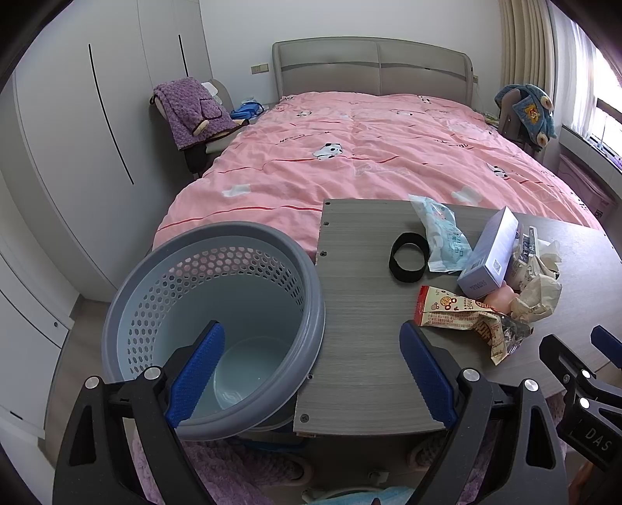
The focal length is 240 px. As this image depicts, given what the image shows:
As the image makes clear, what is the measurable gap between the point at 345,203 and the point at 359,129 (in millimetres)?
699

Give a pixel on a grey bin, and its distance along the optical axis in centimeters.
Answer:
(128, 311), 24.0 centimeters

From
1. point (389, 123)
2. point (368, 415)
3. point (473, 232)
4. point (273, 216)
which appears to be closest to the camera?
point (368, 415)

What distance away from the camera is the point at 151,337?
10.74 inches

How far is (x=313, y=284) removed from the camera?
0.719 ft

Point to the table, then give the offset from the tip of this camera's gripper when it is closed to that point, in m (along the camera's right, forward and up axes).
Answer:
(362,350), offset (0.045, 0.070, -0.041)

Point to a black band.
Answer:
(408,262)

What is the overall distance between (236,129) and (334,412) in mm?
1624

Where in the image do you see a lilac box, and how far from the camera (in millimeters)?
[492, 256], 191 millimeters

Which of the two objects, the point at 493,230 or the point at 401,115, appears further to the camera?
the point at 401,115

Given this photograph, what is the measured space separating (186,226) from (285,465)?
2.116 ft

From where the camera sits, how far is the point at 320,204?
50.2 centimetres

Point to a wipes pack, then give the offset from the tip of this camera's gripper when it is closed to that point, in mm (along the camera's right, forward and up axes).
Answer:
[443, 237], offset (149, 110, 66)

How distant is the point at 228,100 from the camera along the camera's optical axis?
5.197 feet

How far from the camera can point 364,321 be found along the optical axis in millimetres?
219

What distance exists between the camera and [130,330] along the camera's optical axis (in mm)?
234

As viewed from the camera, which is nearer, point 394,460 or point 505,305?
point 505,305

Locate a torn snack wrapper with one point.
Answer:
(459, 315)

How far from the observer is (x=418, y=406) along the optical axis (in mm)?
158

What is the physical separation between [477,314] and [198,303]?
0.38 meters

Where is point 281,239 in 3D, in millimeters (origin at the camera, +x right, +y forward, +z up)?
(-34, 265, 29)

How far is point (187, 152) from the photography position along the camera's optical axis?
1.17 metres

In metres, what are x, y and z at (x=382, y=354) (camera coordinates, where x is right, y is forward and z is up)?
(0.062, 0.195, -0.079)
